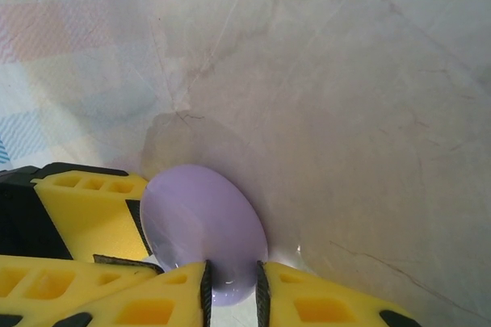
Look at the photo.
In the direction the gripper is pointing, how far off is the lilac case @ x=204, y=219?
7 mm
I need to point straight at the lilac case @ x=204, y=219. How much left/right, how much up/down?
8 mm to the left, then 16 mm up
